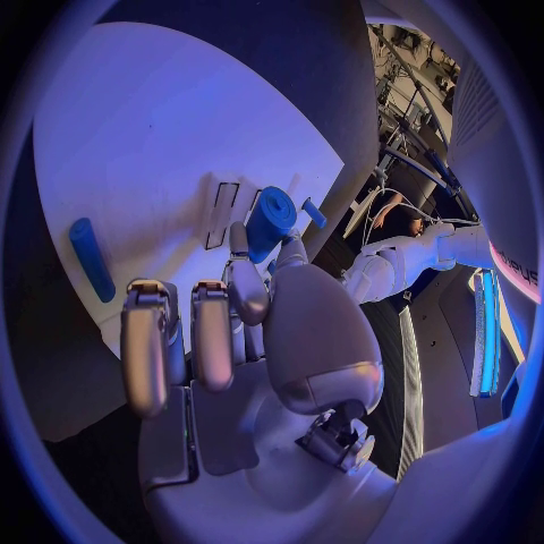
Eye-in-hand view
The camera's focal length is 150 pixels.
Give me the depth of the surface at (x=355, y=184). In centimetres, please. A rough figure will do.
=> 44
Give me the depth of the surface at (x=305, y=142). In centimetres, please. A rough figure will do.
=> 15
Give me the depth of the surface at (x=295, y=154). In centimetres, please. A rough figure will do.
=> 15
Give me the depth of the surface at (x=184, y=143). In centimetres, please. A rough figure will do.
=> 7
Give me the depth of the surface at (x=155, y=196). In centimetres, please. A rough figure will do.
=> 8
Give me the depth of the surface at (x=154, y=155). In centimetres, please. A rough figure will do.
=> 6
